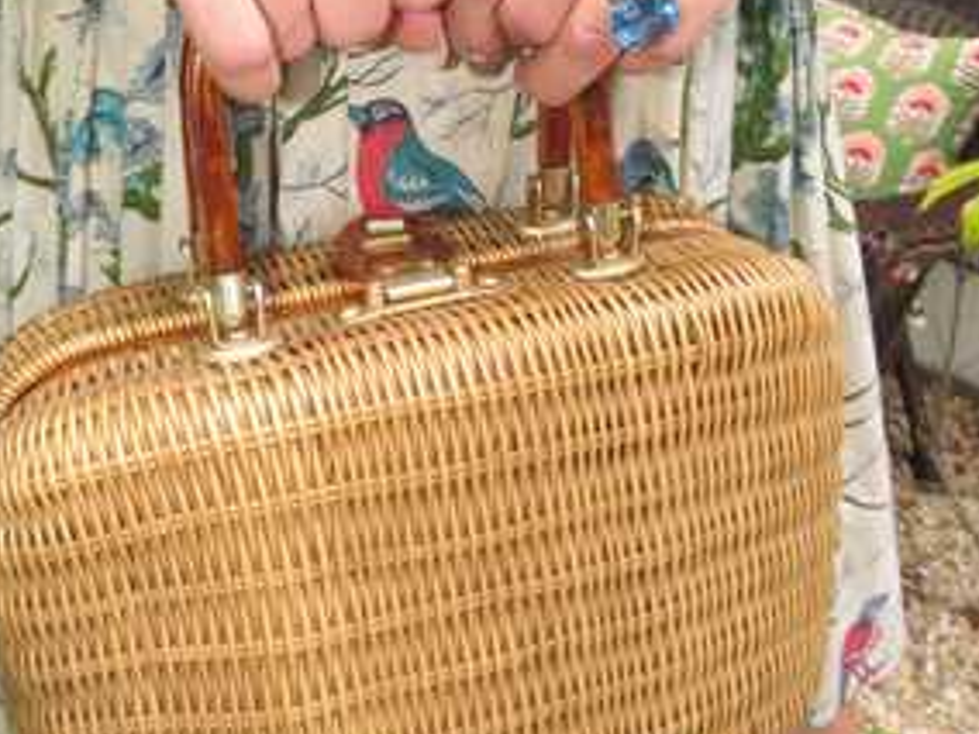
| the gold metal clasp at <405, 267> max extent | 5.1 centimeters |
| the wicker handbag range from camera | 67.5 centimeters |
